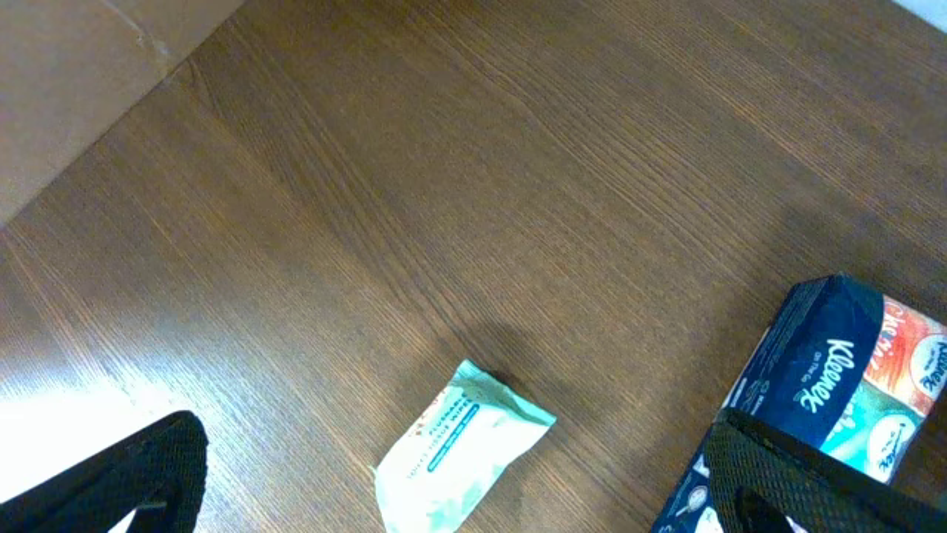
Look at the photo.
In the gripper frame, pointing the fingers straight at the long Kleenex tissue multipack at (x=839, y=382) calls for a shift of 19.9 centimetres to the right and 9.7 centimetres down.
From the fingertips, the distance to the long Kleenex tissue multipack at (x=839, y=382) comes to 25.9 centimetres.
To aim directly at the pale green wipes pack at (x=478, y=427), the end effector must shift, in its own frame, down.
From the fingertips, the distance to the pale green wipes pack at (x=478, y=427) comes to 20.3 centimetres.
